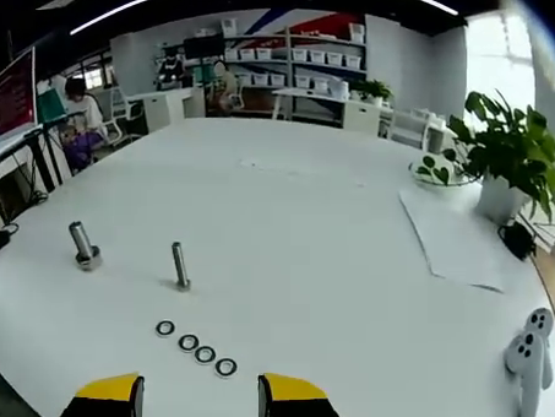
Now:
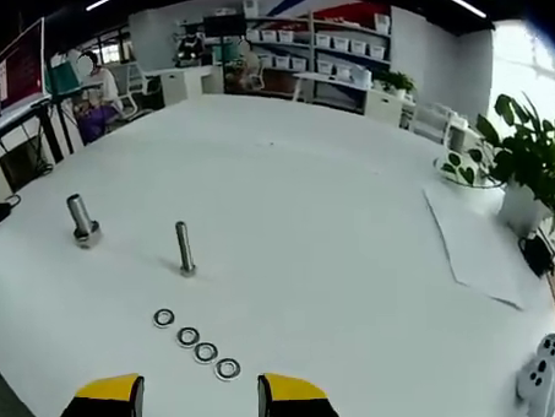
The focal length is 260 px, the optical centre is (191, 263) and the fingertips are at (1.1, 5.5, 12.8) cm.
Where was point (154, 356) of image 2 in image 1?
[157, 361]
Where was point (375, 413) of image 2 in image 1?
[368, 402]
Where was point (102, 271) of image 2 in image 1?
[103, 291]
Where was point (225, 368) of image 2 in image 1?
[224, 367]
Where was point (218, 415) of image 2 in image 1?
[220, 409]
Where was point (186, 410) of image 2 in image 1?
[190, 406]
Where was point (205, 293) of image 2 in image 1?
[202, 305]
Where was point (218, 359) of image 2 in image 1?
[217, 360]
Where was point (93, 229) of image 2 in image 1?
[94, 254]
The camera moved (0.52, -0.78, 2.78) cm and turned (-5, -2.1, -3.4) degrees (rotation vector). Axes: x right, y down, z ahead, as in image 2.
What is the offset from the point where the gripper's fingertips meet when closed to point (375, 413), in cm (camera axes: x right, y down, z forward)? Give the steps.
Match in image 1: (368, 402)
Lens distortion: too large to triangulate
Depth by eye: about 13.9 cm
Right of the camera: about 14.4 cm
Down from the camera: about 11.8 cm
Offset = (right, down, depth) - fingertips = (14.4, 11.8, 13.9) - (1.1, 5.5, 12.8) = (13.3, 6.3, 1.1) cm
Between the fingers? no
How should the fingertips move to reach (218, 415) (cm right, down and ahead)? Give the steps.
Match in image 1: (220, 409)
Lens distortion: large, but it has little effect on this depth
With the camera's turn undone = (220, 409) rotated by (5, 2.1, 3.4) degrees = (220, 383)
Shift in y = 383 - 415 = -32 px
Pixels from centre = 383 - 263 = 120 px
Depth = (focal length * move down - pixels from centre * move ahead) / shift = (260 * (-0.78) - 120 * 2.78) / (-32) = (-202.8 - 333.6) / (-32) = -536.4 / (-32) = 16.8 cm
Right of the camera: about 2.0 cm
Down from the camera: about 11.2 cm
Offset = (right, down, depth) - fingertips = (2.0, 11.2, 16.8) - (1.1, 5.5, 12.8) = (0.9, 5.7, 4.0) cm
Between the fingers? no
